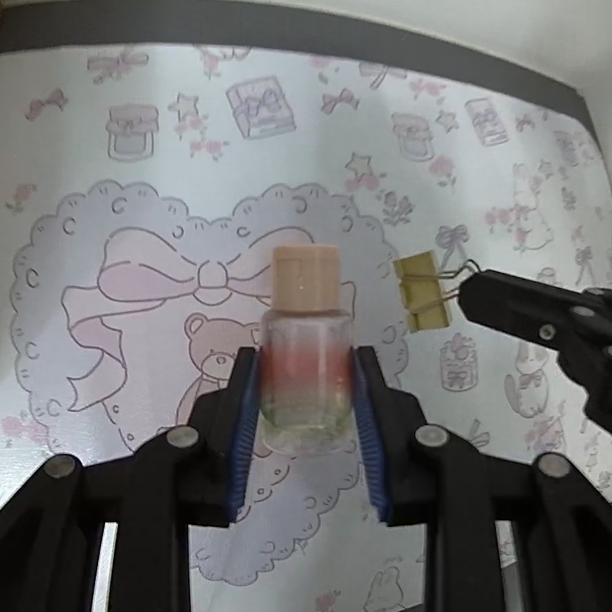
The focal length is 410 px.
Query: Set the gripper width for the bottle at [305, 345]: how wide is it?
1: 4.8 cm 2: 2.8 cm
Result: 2
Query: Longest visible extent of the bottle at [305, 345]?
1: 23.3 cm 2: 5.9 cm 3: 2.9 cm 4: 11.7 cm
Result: 2
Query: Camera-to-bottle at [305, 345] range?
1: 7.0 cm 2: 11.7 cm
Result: 2
